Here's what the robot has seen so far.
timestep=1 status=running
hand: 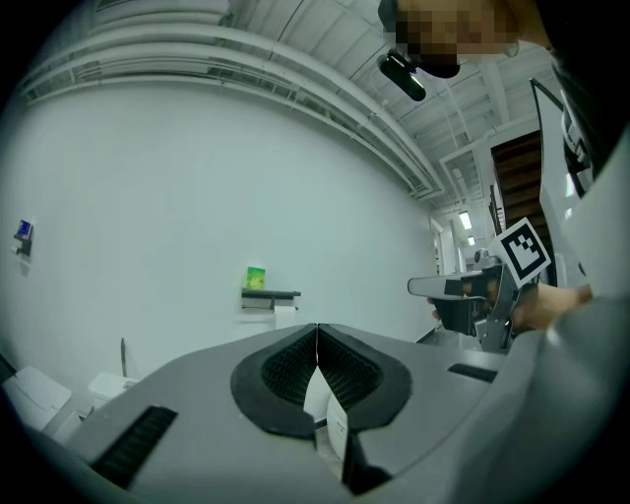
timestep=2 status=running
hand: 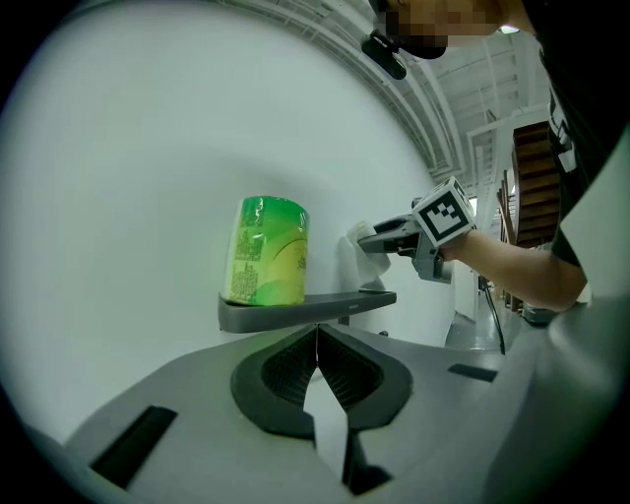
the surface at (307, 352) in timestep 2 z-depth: 4 inches
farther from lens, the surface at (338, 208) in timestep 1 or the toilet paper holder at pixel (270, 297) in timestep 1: the surface at (338, 208) in timestep 1
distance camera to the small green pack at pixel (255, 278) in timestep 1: 26 inches
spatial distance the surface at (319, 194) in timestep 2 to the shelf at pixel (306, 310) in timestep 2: 9 inches
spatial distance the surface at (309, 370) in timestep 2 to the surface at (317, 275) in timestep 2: 7 inches
